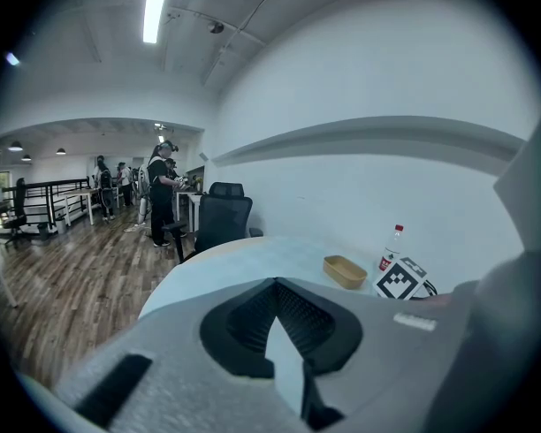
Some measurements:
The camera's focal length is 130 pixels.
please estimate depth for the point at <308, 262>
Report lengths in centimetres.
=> It's roughly 56 cm from the lens.
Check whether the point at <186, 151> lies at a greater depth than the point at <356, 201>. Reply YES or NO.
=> YES
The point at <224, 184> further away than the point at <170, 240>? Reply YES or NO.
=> NO
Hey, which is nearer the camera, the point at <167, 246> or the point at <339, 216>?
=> Pretty sure it's the point at <339, 216>.
